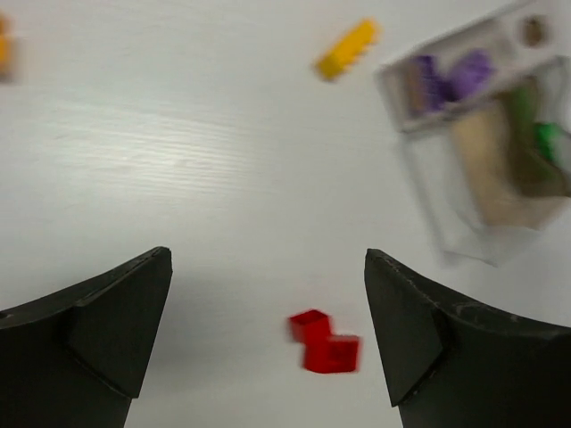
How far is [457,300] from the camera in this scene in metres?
0.088

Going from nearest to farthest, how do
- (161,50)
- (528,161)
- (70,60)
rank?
(70,60)
(161,50)
(528,161)

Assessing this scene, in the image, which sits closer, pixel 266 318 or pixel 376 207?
pixel 266 318

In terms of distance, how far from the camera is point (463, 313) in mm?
78

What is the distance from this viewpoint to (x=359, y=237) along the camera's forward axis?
37.4 centimetres

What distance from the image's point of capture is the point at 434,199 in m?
0.415

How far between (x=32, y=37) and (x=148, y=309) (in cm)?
25.6

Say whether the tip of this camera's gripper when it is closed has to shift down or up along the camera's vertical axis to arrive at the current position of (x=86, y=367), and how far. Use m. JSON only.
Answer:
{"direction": "down", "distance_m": 0.021}

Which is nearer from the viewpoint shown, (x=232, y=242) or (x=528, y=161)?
(x=232, y=242)

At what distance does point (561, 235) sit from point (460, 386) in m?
0.585

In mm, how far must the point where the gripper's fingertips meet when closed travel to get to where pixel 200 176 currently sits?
180

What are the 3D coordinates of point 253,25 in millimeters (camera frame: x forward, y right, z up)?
(327, -23, 181)

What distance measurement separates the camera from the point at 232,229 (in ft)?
1.052

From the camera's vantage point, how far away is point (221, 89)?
31.6 centimetres

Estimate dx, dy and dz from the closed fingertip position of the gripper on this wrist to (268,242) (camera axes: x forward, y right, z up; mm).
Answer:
(185, -4, -8)

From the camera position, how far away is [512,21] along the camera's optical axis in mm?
451

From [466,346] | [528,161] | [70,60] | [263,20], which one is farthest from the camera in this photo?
[528,161]

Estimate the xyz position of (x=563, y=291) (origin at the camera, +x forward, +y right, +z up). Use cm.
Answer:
(51.4, 42.2, -10.9)

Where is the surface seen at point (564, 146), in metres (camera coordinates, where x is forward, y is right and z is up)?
(0.468, 0.386, 0.096)

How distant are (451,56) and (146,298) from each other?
1.487ft

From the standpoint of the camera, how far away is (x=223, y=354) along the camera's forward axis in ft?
1.044

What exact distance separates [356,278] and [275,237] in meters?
0.104

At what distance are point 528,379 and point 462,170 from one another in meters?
0.432

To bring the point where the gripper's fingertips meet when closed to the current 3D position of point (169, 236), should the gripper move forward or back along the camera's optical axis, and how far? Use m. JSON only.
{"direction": "forward", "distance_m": 0.150}

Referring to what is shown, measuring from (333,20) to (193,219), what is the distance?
25.0 cm

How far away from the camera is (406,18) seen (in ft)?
1.305

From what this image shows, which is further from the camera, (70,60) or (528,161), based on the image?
(528,161)
